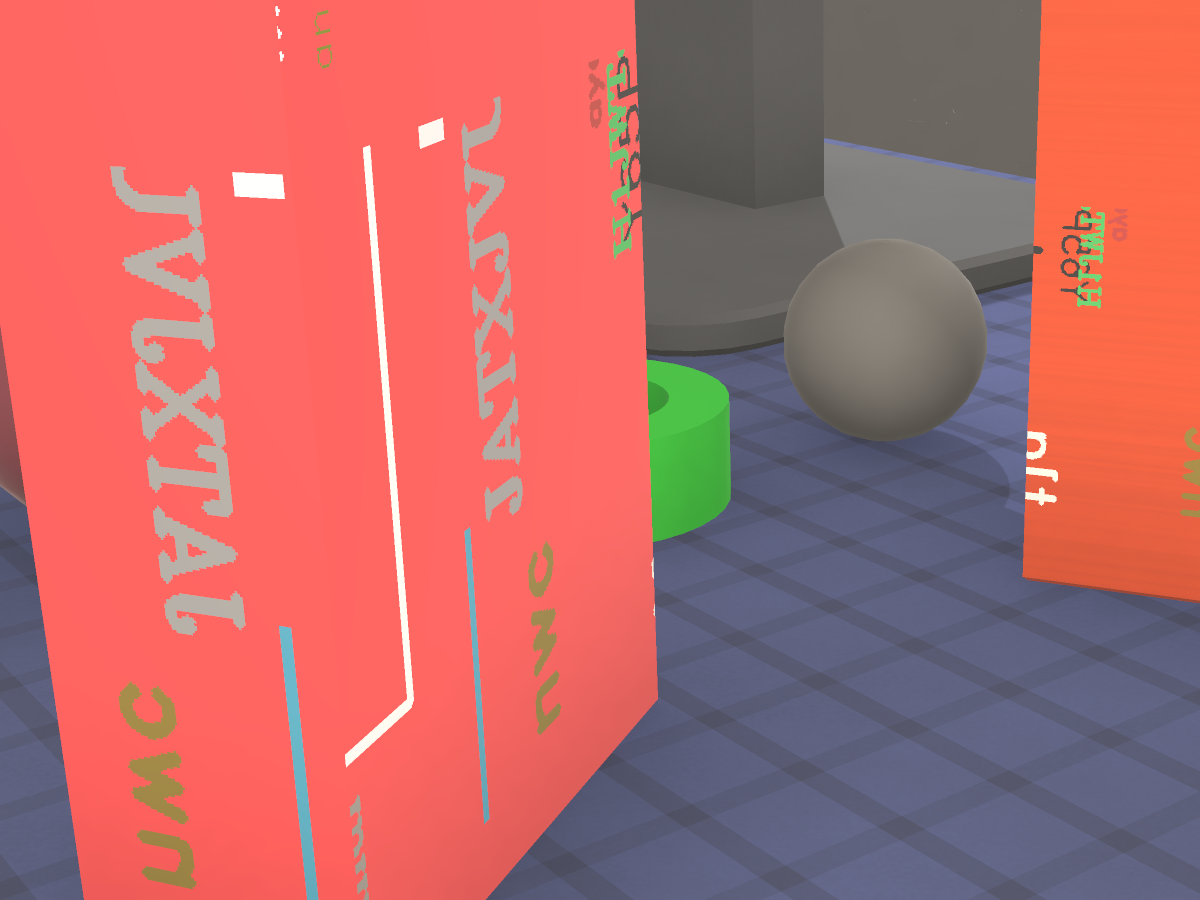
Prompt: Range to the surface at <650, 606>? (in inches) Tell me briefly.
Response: 11.1 inches.

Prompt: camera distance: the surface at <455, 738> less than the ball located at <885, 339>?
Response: yes

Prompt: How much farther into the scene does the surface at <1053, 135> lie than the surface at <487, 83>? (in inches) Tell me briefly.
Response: About 3.2 inches further away.

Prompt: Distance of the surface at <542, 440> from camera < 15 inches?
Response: yes

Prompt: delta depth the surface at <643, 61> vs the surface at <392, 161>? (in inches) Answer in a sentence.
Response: My estimate is 14.9 inches.

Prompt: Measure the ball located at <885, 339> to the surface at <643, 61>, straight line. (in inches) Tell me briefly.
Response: About 9.2 inches, straight-line.

